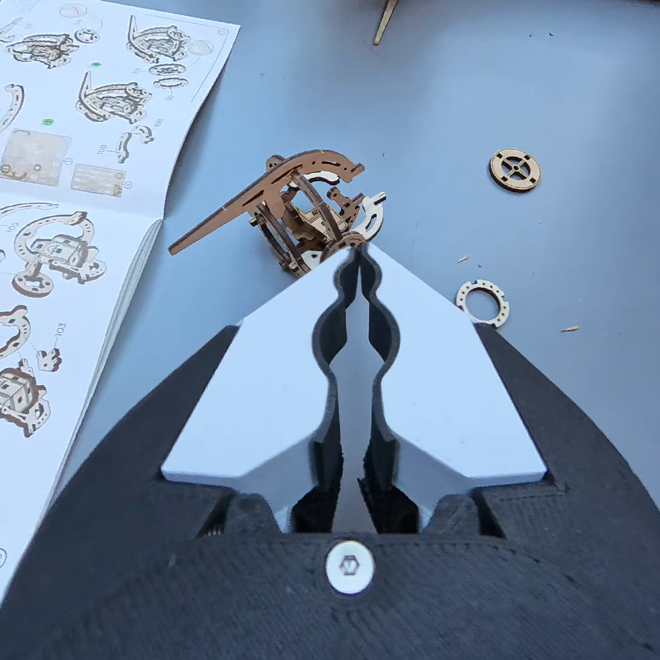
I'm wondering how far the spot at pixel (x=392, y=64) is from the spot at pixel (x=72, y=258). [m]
0.214

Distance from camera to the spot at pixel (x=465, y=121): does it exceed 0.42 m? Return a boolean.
false

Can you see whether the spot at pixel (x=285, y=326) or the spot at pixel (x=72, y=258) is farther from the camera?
spot at pixel (x=72, y=258)

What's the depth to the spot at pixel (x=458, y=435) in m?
0.071

